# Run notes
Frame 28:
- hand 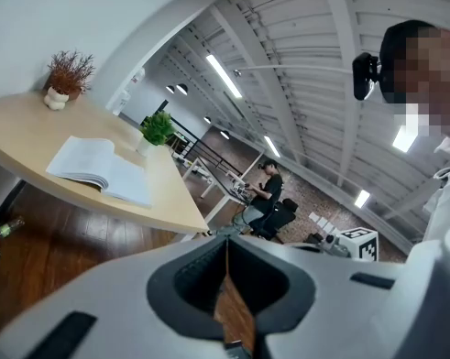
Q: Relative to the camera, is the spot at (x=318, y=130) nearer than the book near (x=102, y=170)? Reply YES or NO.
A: NO
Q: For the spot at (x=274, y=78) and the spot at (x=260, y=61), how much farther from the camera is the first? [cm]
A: 30 cm
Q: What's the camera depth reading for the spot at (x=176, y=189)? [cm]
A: 75 cm
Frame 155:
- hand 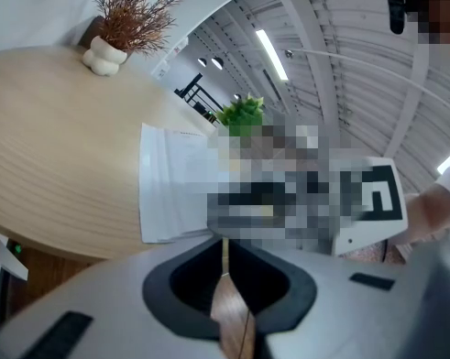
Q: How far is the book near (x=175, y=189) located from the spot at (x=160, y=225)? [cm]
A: 7 cm
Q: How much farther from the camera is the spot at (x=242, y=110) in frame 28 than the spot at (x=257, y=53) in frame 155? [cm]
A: 135 cm
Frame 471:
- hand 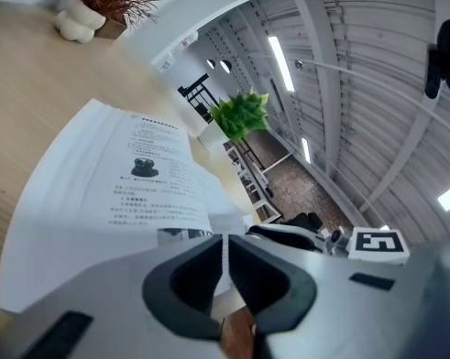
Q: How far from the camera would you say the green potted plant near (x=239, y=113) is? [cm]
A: 46 cm
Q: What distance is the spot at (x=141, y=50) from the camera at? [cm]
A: 76 cm
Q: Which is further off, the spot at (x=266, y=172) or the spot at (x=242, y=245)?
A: The spot at (x=266, y=172)
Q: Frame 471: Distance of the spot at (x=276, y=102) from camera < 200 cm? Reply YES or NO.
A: NO
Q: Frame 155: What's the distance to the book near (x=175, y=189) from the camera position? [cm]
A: 21 cm
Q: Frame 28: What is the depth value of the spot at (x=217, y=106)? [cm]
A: 452 cm
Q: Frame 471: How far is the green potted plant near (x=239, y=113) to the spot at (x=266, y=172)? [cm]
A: 424 cm
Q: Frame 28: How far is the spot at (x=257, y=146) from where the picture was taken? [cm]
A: 470 cm
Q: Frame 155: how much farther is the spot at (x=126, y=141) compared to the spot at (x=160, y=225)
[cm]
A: 4 cm
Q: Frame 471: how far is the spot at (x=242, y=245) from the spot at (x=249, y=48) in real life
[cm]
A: 508 cm
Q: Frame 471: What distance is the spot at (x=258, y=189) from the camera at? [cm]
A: 162 cm
